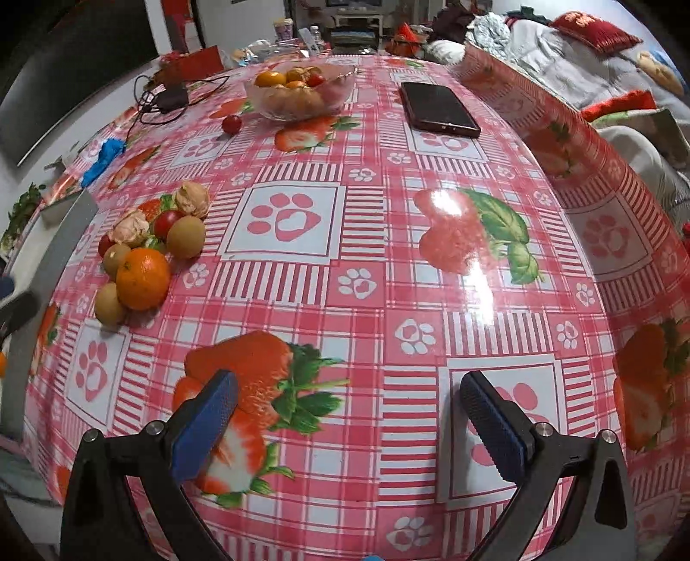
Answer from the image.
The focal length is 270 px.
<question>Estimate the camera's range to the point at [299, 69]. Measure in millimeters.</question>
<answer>222</answer>
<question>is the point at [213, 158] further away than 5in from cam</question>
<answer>yes</answer>
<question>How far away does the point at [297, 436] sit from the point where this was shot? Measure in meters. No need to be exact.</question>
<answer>0.10</answer>
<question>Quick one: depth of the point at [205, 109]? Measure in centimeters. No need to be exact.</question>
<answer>29</answer>
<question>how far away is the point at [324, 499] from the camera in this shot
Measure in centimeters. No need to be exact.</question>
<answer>9</answer>
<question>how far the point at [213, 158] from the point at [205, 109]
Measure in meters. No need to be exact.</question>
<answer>0.20</answer>
